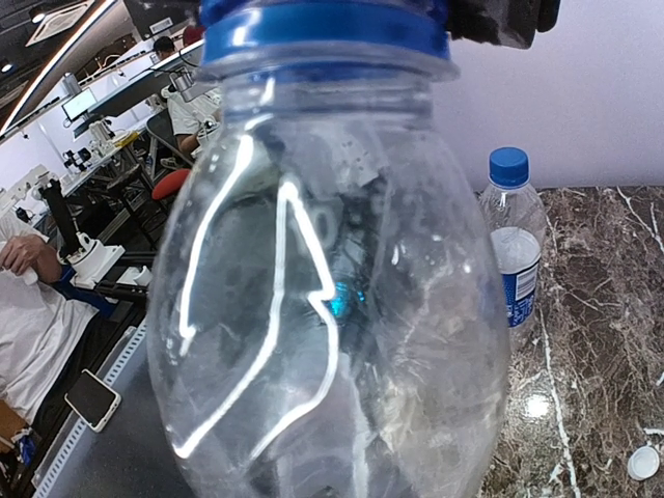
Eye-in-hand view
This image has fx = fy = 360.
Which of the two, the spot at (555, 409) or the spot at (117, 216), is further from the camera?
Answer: the spot at (117, 216)
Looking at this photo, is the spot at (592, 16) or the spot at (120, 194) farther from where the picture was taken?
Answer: the spot at (120, 194)
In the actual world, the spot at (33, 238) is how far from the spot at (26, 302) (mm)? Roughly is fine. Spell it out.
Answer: one hundred seventy-five millimetres
